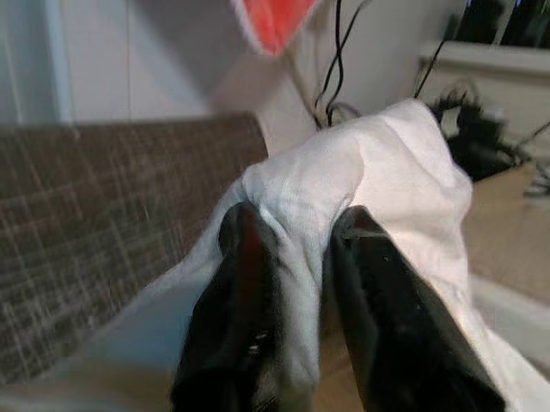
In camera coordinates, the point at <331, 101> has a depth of 576 millimetres.
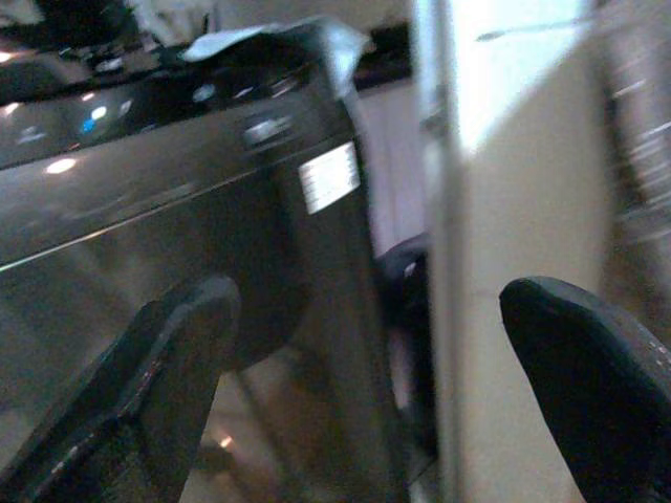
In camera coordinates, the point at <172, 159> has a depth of 300 millimetres.
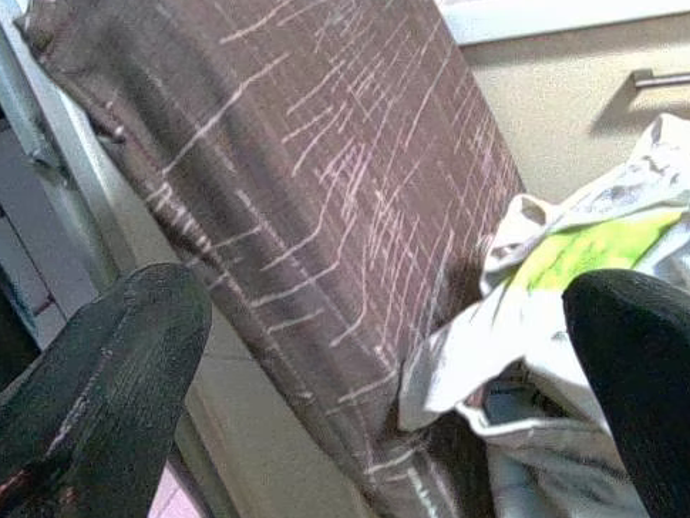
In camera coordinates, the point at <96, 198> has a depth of 429 millimetres.
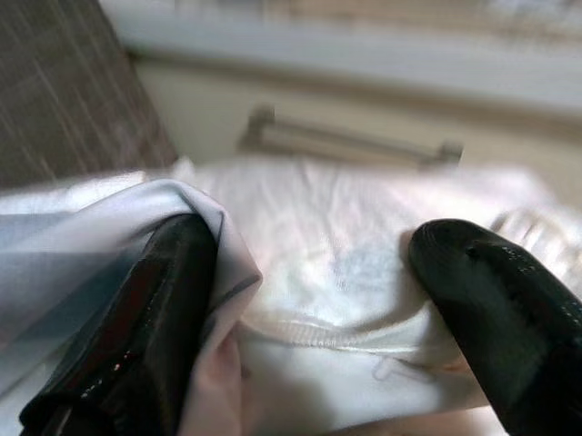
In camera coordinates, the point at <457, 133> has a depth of 285 millimetres.
